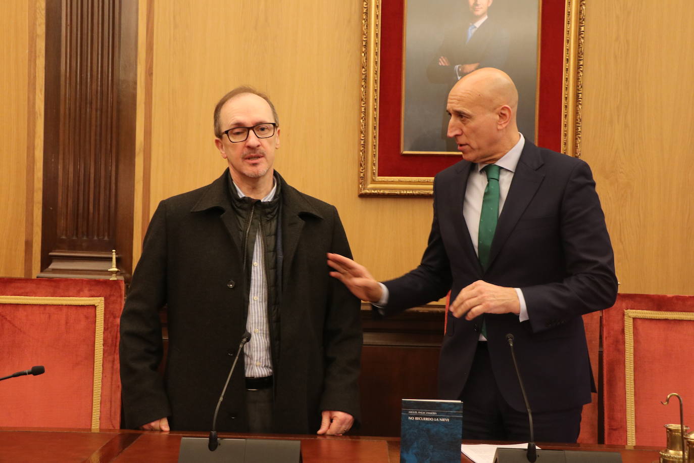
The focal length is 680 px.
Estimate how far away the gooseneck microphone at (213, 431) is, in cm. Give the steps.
Opposite edges: (245, 332), (209, 450)
Actual span across the view ≈ 24.8 cm
Span in the image = sqrt((245 - 209)^2 + (450 - 332)^2) = 123 px
Distance = focal length * actual span / span in the image = 680 * 24.8 / 123 = 137.1 cm
